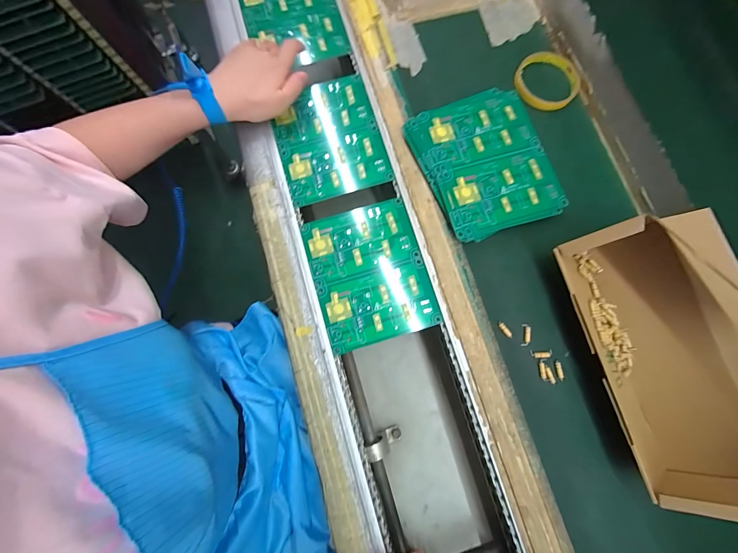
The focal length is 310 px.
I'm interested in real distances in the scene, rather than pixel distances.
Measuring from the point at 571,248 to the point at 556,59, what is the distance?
29.1 cm

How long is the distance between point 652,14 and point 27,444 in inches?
92.82

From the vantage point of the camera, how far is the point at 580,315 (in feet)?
1.082

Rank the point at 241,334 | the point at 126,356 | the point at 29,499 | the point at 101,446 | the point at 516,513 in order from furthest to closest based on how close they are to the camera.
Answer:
the point at 241,334, the point at 516,513, the point at 126,356, the point at 101,446, the point at 29,499

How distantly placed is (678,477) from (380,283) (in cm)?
36.4

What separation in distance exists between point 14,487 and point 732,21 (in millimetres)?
2222

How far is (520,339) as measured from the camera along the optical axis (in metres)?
0.361

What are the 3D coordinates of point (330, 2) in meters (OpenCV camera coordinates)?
(-0.057, -0.411, 0.465)

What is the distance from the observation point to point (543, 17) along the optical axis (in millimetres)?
446

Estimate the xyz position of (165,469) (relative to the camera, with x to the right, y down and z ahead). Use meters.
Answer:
(-0.147, 0.139, 0.224)

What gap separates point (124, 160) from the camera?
0.368m

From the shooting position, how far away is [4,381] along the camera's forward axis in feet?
0.540

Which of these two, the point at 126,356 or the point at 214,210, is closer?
the point at 126,356

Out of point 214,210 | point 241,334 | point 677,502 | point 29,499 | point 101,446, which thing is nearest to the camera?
point 29,499

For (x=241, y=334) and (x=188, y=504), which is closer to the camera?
(x=188, y=504)

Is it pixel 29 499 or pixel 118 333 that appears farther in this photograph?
pixel 118 333

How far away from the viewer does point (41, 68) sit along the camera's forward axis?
649 millimetres

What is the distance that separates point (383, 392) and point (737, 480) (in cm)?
36.4

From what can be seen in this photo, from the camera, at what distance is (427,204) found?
39.1cm

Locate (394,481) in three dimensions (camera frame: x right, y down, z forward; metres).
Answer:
(0.036, 0.283, 0.428)

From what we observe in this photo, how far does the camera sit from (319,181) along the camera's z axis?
408 mm

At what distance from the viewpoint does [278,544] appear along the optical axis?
17.12 inches

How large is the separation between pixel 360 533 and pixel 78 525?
0.250 meters
